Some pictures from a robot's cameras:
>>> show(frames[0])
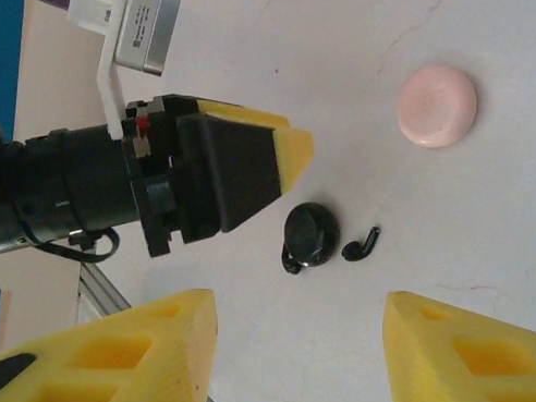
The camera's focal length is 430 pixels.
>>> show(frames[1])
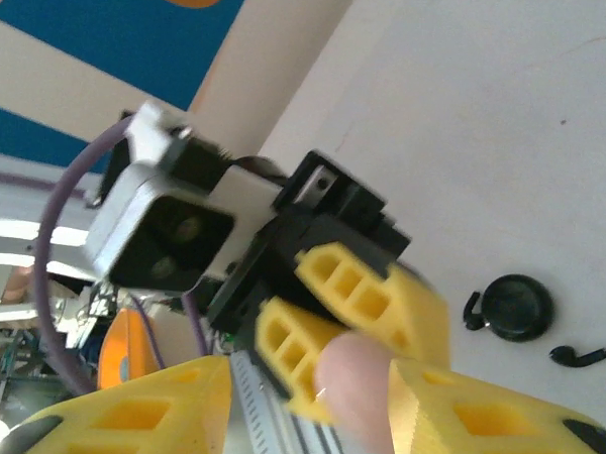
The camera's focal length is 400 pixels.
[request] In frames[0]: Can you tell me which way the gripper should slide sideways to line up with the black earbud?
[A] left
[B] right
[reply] [B]
